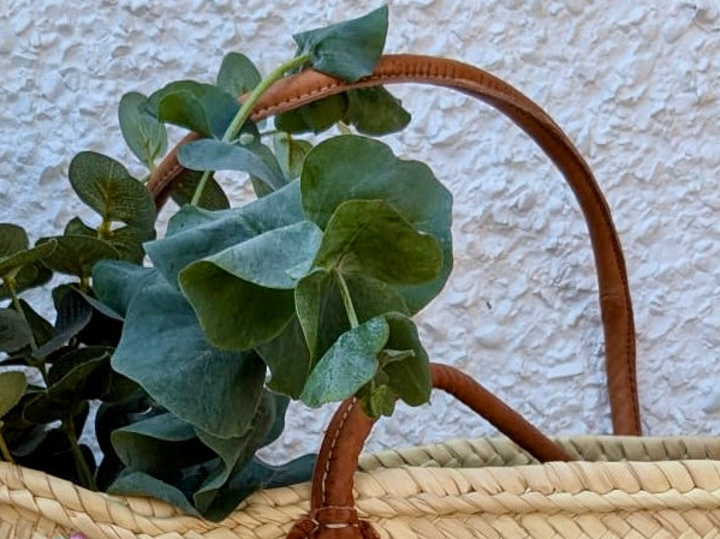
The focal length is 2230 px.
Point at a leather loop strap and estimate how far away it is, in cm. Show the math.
Position in the image: (548, 147)
Opposite edges: (295, 75), (628, 287)
Size in the image = √((628 − 295)² + (287 − 75)²) = 395 px
Actual size ≈ 18.1 cm
Distance = focal length × actual size / size in the image = 2230 × 18.1 / 395 = 102.2 cm
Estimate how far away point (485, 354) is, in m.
1.132
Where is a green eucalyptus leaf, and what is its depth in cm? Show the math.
Position in the image: (386, 186)
Opposite edges: (319, 144), (451, 257)
Size in the image = √((451 − 319)² + (257 − 144)²) = 174 px
Actual size ≈ 6.1 cm
Distance = focal length × actual size / size in the image = 2230 × 6.1 / 174 = 78.2 cm
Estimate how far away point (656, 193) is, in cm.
114.0
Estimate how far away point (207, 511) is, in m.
0.832
